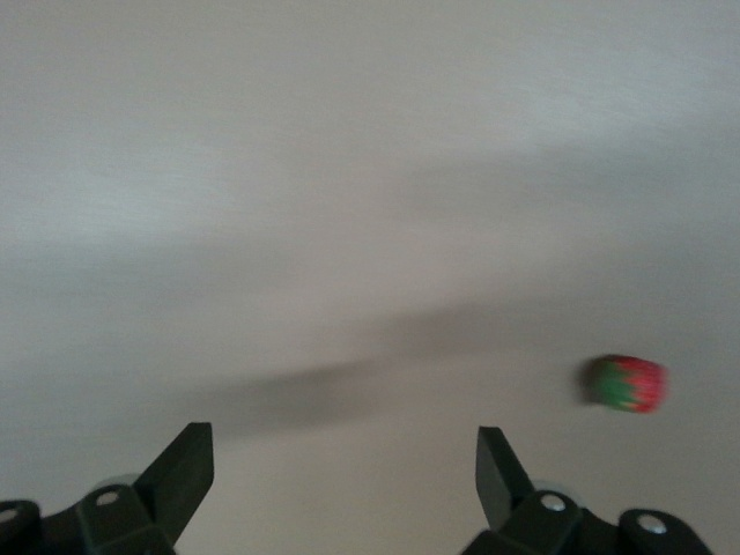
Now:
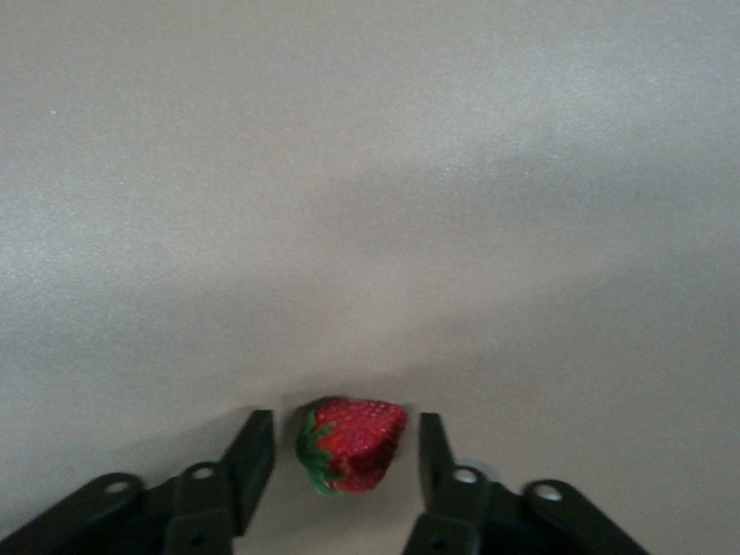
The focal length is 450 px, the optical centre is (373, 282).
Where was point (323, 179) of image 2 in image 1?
[642, 218]
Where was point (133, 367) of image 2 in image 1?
[505, 323]
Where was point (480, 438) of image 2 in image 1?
[706, 390]
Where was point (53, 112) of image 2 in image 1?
[492, 165]
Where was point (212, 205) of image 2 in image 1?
[573, 228]
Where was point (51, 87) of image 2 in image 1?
[494, 149]
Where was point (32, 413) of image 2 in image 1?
[441, 345]
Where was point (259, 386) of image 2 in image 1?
[577, 343]
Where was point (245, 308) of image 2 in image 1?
[579, 293]
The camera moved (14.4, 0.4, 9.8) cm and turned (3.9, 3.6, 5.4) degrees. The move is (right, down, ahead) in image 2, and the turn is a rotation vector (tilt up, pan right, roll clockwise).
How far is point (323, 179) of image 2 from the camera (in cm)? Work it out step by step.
In image 1: (642, 218)
Lens distortion: small
Without the rotation = (642, 218) rotated by (-3.9, -3.6, -5.4) degrees = (597, 228)
Parallax in x = 597 − 323 = 274 px
Pixels from centre = 597 − 373 = 224 px
Depth = (focal length × move right − pixels from centre × move ahead) ÷ parallax = (450 × 14.4 − 224 × 9.8) ÷ 274 = (6480 − 2195.2) ÷ 274 = 4284.8 ÷ 274 = 15.6 cm
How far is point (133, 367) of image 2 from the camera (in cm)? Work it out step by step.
In image 1: (505, 323)
Lens distortion: small
Without the rotation = (505, 323) rotated by (-3.9, -3.6, -5.4) degrees = (480, 342)
Parallax in x = 480 − 133 = 347 px
Pixels from centre = 480 − 373 = 107 px
Depth = (focal length × move right − pixels from centre × move ahead) ÷ parallax = (450 × 14.4 − 107 × 9.8) ÷ 347 = (6480 − 1048.6) ÷ 347 = 5431.4 ÷ 347 = 15.7 cm
